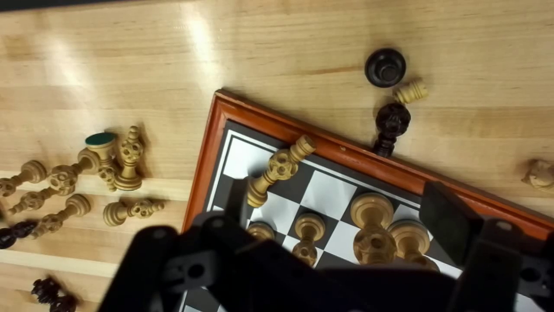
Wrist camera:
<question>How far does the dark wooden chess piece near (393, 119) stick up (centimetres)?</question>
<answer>2.3 cm</answer>
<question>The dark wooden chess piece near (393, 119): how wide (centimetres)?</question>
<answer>2.1 cm</answer>
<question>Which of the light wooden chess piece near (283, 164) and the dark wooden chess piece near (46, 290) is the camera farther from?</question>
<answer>The dark wooden chess piece</answer>
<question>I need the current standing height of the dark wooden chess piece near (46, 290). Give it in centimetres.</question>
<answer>2.4 cm</answer>
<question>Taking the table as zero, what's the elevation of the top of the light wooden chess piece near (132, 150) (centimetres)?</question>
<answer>2.7 cm</answer>
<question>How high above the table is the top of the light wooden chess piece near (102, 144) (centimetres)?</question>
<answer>2.5 cm</answer>
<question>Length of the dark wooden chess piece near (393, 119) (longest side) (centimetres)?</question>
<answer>4.6 cm</answer>
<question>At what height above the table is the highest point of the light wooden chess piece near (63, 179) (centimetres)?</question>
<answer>5.5 cm</answer>
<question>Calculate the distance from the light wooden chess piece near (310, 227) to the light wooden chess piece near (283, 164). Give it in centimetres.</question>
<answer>7.2 cm</answer>
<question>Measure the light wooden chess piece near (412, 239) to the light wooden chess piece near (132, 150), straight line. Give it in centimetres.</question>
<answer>28.1 cm</answer>
